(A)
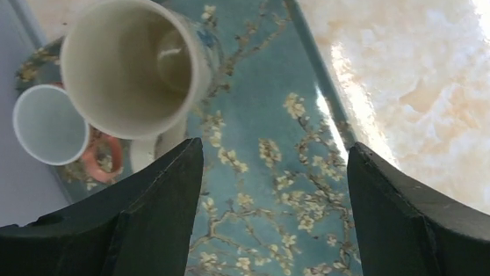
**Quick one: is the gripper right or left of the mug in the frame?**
Right.

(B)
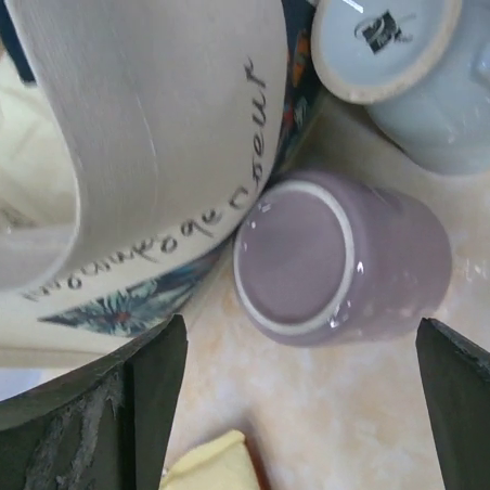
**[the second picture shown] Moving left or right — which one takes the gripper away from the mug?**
Left.

